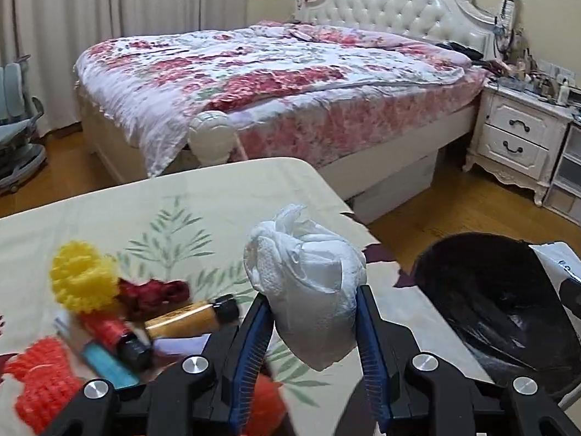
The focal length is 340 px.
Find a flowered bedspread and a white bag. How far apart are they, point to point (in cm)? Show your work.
Flowered bedspread: at (153, 84), depth ≈ 82.5 cm
White bag: at (306, 268), depth ≈ 11.0 cm
Gap in the image plane ≈ 58.5 cm
Depth gap = 82.5 - 11.0 = 71.5 cm
Distance = √(gap in the image plane² + depth gap²) = √(58.5² + 71.5²) = 92.4 cm
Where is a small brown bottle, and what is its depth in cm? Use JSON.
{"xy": [202, 317], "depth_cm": 22.0}
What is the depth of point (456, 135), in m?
1.654
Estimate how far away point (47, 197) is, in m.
1.511
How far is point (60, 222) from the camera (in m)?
0.328
